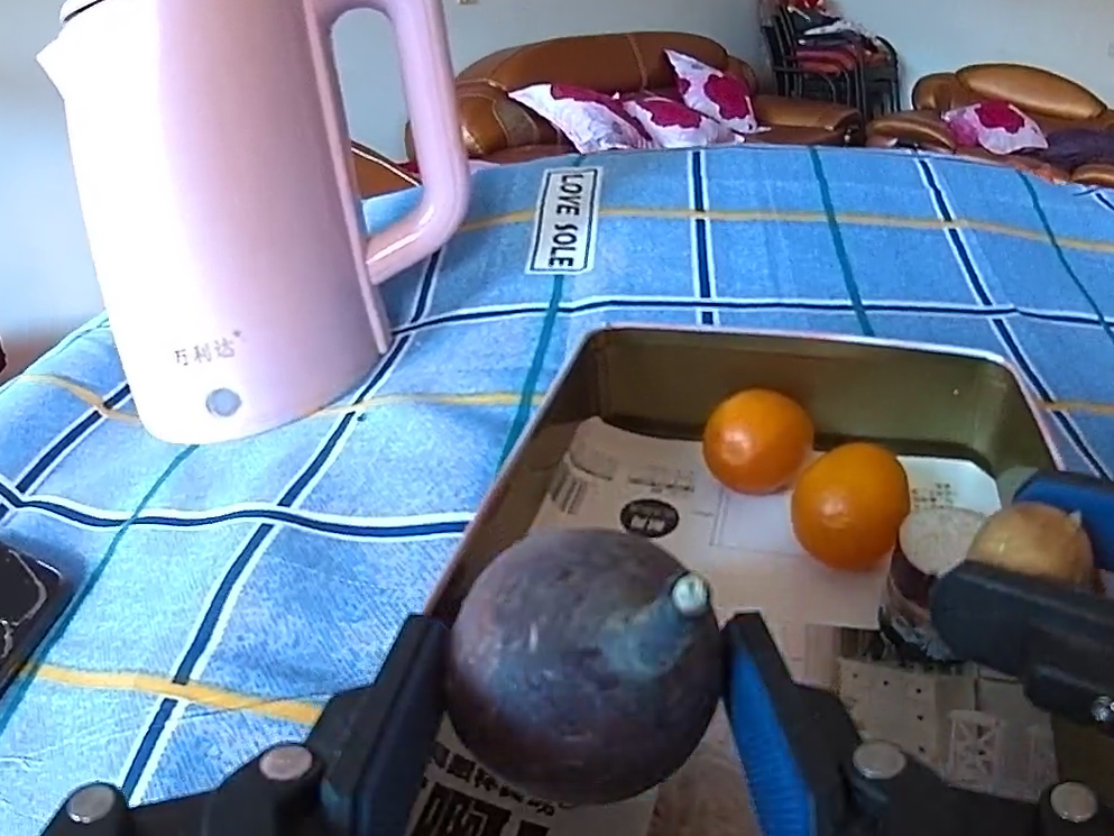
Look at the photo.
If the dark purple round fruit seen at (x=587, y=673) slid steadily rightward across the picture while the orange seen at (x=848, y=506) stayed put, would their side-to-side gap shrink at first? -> yes
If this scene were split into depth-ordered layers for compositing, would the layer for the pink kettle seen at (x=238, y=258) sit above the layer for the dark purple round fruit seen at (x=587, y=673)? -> no
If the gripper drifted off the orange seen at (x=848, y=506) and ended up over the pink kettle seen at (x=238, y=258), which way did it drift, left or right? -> left
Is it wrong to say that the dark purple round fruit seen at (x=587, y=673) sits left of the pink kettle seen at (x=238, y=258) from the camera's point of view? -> yes
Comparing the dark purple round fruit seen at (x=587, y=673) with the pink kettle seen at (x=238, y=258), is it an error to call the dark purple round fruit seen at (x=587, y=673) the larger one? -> yes
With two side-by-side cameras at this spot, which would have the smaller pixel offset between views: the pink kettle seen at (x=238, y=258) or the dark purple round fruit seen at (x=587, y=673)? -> the pink kettle
